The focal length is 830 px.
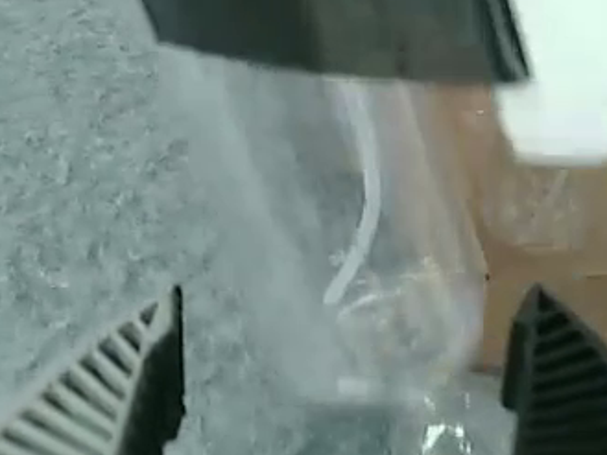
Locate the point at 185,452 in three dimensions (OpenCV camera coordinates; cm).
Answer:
(-3.6, 6.8, 25.5)

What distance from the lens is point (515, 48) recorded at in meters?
0.069

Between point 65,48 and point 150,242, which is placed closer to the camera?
point 150,242

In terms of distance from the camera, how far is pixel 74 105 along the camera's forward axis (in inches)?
14.14

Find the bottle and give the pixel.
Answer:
(314, 153)

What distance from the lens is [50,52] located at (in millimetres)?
385

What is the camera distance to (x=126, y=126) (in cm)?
35.0

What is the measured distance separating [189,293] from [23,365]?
2.33 inches

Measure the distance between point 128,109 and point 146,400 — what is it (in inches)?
10.57

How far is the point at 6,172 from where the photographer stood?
33.3 centimetres

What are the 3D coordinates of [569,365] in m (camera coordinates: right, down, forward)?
(0.034, 0.018, 0.110)

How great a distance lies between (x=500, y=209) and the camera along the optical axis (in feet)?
1.046

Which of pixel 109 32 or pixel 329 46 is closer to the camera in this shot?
pixel 329 46

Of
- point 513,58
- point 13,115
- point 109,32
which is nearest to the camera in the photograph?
point 513,58

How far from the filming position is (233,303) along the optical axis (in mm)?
290

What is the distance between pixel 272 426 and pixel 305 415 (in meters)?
0.011

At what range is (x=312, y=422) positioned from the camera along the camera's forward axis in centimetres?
26.1

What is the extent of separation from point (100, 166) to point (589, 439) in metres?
0.269
